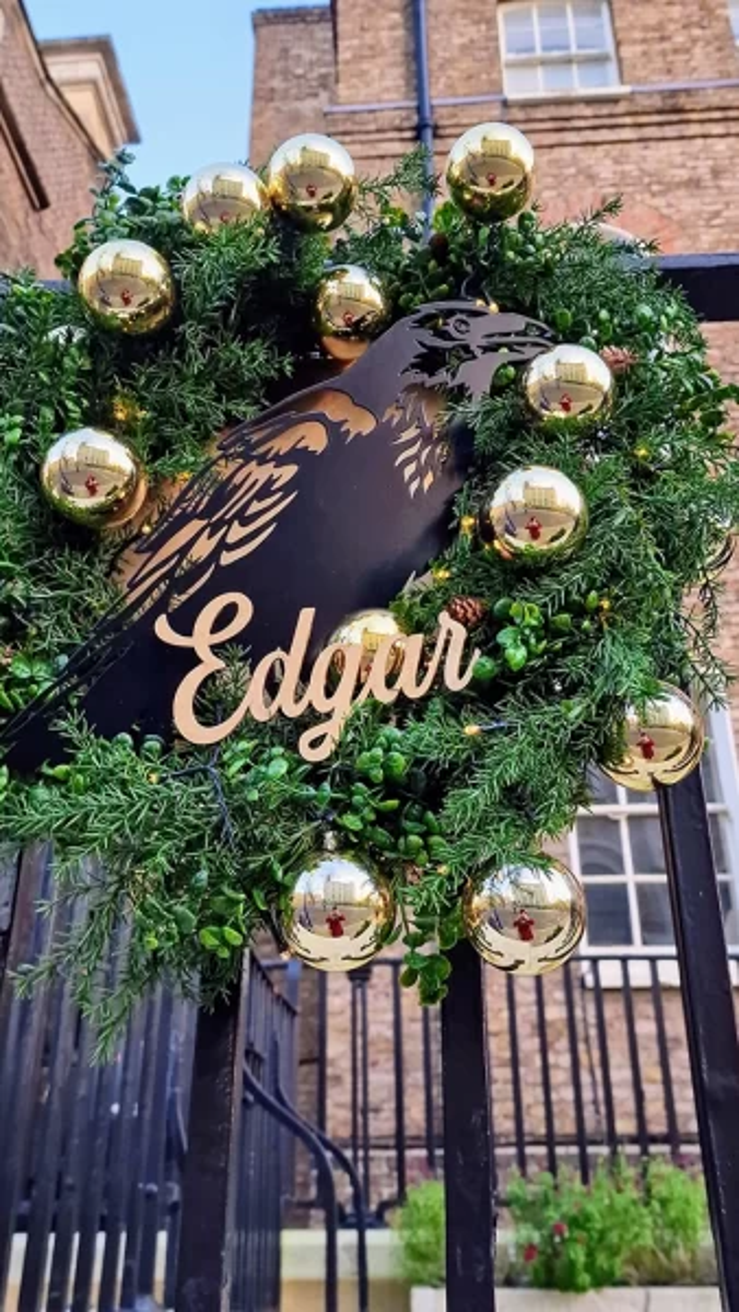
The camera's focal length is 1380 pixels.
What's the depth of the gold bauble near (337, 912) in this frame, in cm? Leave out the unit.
93.1
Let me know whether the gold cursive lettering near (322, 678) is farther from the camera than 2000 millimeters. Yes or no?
no
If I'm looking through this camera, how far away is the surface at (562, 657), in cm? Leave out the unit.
100.3
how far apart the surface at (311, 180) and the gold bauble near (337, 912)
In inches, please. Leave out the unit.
23.3
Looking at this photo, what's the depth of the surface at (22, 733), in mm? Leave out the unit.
985
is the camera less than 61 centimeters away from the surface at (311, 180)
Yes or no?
no
